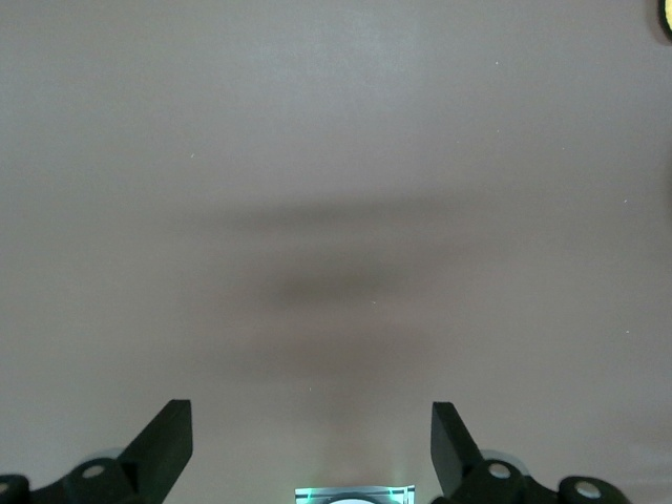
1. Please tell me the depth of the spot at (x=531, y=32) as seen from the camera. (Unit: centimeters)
Its depth is about 45.1 cm.
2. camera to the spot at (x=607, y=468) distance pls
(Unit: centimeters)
Roughly 65.2 cm from the viewpoint.
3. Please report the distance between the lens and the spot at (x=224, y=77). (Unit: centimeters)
Its depth is about 46.4 cm.
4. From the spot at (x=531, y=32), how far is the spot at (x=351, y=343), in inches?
About 17.4 in apart.
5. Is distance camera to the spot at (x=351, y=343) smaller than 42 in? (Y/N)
Y
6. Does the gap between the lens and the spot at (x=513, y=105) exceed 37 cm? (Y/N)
Y
